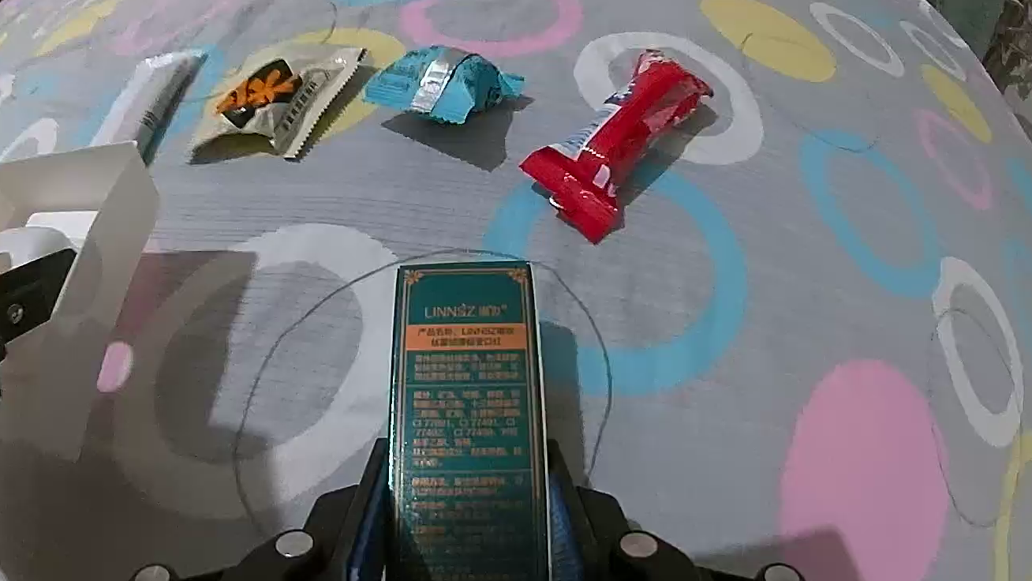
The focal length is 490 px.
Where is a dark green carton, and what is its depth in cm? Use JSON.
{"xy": [467, 547], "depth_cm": 9.4}
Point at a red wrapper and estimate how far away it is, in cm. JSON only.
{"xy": [585, 170], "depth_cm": 16.3}
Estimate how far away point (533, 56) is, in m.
0.21
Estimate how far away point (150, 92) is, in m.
0.19
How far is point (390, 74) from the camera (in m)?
0.18
